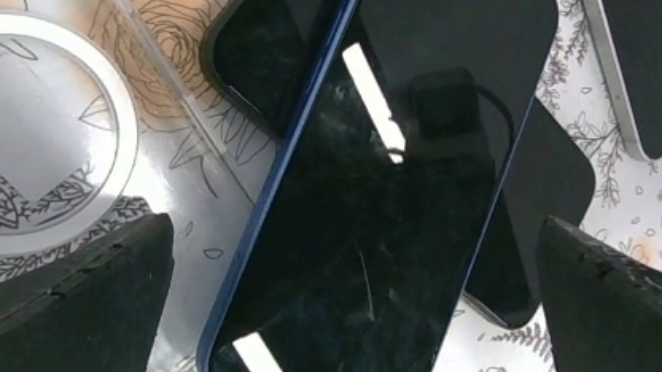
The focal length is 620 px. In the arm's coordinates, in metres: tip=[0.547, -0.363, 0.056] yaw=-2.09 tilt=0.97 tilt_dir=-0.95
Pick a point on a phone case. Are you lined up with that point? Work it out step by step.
Phone case: at (21, 115)
Spot straight below the gripper: (319, 221)
Gap right in the image ≈ -0.068 m
Gap up in the image ≈ 0.027 m
Image right, in the arm's axes = (cos(yaw), sin(yaw)) = (cos(-2.09), sin(-2.09)) = (-0.496, -0.868)
Image up, in the arm's axes = (-sin(yaw), cos(yaw)) = (0.868, -0.496)
Move = gap right · image right + gap up · image up = -0.068 · (-0.496, -0.868) + 0.027 · (0.868, -0.496) = (0.057, 0.046) m
Goal = tip + move = (0.547, -0.363) + (0.057, 0.046) = (0.604, -0.317) m
Length of the move = √(0.057² + 0.046²) = 0.073 m
Lined up (within 0.02 m)? 0.073 ≥ 0.02, so no
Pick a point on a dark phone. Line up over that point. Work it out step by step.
Dark phone: at (261, 46)
Spot straight below the gripper: (319, 221)
Gap right in the image ≈ -0.014 m
Gap up in the image ≈ 0.045 m
Image right, in the arm's axes = (cos(yaw), sin(yaw)) = (cos(-2.09), sin(-2.09)) = (-0.496, -0.868)
Image up, in the arm's axes = (-sin(yaw), cos(yaw)) = (0.868, -0.496)
Move = gap right · image right + gap up · image up = -0.014 · (-0.496, -0.868) + 0.045 · (0.868, -0.496) = (0.046, -0.010) m
Goal = tip + move = (0.547, -0.363) + (0.046, -0.010) = (0.593, -0.373) m
Length of the move = √(0.046² + (-0.010)²) = 0.047 m
Already lined up (within 0.02 m)? 0.047 ≥ 0.02, so no
